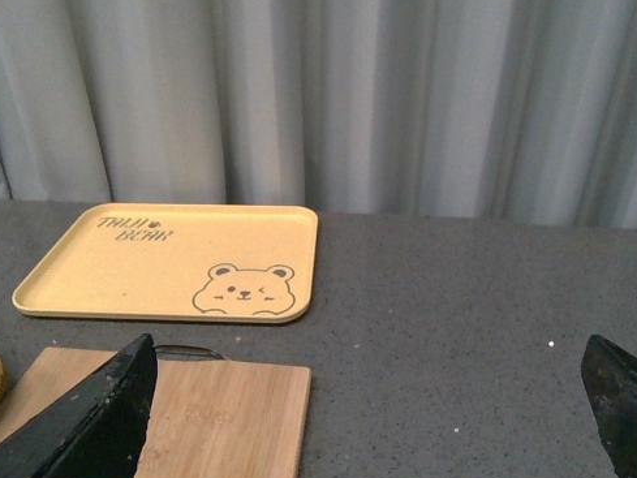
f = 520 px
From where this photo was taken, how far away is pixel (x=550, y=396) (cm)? 43.4 cm.
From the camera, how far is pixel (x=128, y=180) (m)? 0.726 m.
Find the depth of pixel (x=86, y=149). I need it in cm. 69.7 cm.
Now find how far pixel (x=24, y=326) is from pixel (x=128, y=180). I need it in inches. 10.7 in.
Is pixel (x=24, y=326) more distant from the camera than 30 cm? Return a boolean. True
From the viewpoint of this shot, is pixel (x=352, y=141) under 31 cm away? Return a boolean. False
